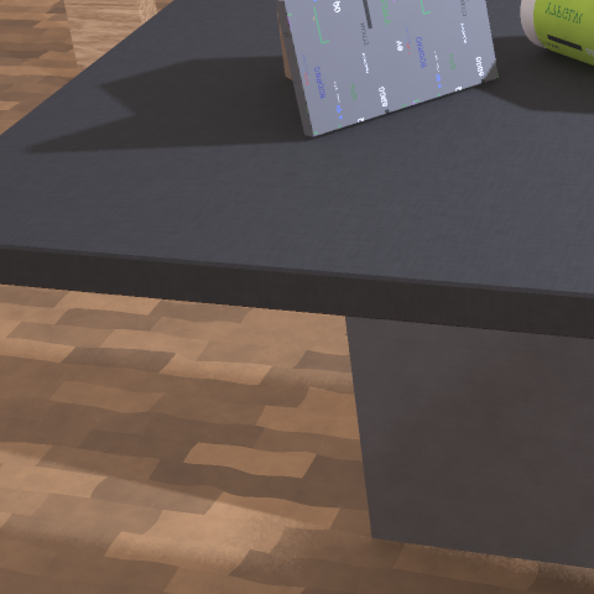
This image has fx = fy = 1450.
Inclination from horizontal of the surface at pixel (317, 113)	78 deg
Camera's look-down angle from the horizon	30 deg
